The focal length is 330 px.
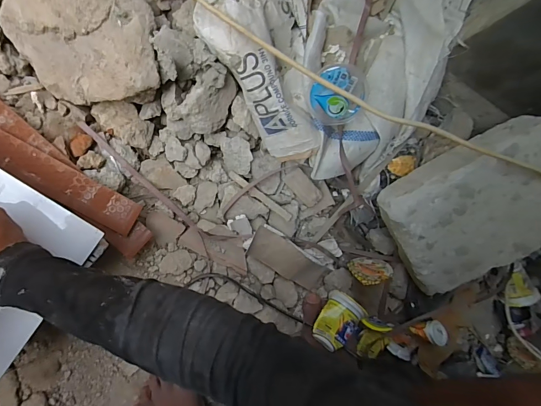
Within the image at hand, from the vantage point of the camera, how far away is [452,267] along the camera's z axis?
1.841ft

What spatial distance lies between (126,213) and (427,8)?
52.7 centimetres

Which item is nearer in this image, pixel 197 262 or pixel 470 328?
pixel 197 262

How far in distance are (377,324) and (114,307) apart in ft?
1.612

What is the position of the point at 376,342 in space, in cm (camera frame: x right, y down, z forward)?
(19.3, 25.6, 62.3)

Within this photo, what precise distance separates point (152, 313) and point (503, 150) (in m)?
0.504

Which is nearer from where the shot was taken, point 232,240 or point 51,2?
point 51,2

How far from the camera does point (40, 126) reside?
1.477ft

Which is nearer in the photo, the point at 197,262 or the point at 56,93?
the point at 56,93

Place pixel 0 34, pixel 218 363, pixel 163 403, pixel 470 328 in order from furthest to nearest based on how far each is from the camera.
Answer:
pixel 470 328 → pixel 163 403 → pixel 0 34 → pixel 218 363

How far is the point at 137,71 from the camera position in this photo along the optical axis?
1.316 feet

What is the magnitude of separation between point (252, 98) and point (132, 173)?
0.214 metres

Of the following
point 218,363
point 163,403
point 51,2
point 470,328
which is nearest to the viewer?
point 218,363

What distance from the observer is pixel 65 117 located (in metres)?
0.458

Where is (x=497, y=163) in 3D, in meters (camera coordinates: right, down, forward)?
(0.316, -0.055, 0.491)

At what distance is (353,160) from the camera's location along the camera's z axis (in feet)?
1.755

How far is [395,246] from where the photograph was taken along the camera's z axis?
61.1cm

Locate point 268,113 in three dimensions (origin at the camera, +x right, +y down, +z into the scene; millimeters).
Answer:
(-4, -122, 450)

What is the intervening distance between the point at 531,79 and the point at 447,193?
18.7 cm

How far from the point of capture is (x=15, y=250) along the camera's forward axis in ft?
0.911

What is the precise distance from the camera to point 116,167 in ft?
1.598

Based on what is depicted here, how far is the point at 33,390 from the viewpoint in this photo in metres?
0.447

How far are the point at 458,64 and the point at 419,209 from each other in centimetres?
22.8
